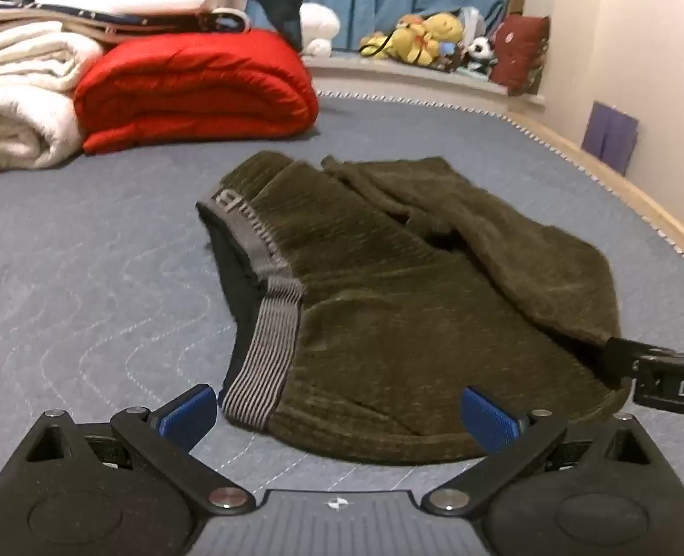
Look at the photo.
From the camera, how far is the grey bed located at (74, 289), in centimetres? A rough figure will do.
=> 42 cm.
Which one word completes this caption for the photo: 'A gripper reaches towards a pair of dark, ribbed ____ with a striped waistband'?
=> trousers
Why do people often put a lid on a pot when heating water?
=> A lid traps heat and steam, so the water boils sooner.
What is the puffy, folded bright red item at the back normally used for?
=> keeping warm in bed
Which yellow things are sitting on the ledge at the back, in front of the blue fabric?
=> soft toys
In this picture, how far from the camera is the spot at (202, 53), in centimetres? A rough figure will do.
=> 65 cm.
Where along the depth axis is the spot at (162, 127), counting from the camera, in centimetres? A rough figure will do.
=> 76 cm.
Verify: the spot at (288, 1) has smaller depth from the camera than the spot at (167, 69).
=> No.
